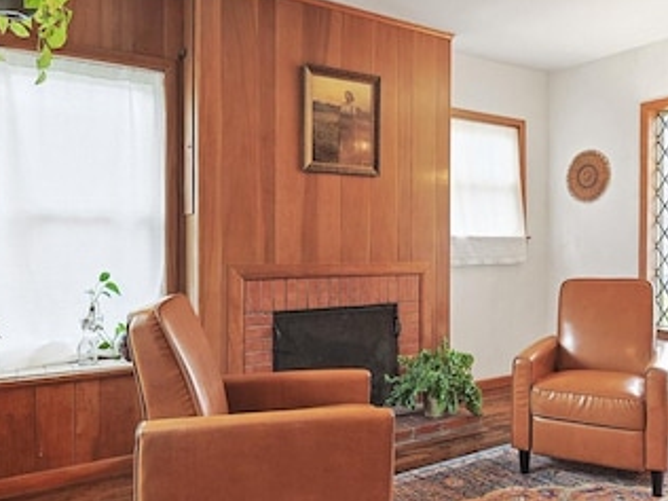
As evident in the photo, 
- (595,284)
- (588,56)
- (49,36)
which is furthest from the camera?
(588,56)

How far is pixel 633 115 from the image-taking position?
421cm

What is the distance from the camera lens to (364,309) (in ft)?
12.2

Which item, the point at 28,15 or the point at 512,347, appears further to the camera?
the point at 512,347

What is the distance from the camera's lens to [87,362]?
10.4 feet

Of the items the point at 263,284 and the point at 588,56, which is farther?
the point at 588,56

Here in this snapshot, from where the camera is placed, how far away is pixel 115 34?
3359mm

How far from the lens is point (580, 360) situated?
3083mm

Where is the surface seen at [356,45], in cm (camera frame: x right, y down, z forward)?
(15, -122, 372)

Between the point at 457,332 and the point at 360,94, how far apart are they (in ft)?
6.11

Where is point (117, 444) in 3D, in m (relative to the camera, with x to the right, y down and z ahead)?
(-1.01, 0.93, 3.11)

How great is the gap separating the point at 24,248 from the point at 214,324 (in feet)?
3.08

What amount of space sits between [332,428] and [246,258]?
1.61 m

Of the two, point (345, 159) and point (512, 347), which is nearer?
point (345, 159)

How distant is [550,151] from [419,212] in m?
1.64

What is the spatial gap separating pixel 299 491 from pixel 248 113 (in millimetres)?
2110

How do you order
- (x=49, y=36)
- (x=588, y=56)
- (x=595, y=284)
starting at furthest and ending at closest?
(x=588, y=56)
(x=595, y=284)
(x=49, y=36)

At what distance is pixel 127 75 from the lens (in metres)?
3.38

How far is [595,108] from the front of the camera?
4.49 m

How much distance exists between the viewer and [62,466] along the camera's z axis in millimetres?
2997

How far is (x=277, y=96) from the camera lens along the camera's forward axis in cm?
345

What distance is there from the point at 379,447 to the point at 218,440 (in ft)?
1.57

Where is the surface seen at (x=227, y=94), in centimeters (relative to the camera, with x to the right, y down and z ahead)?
(-53, -81, 331)
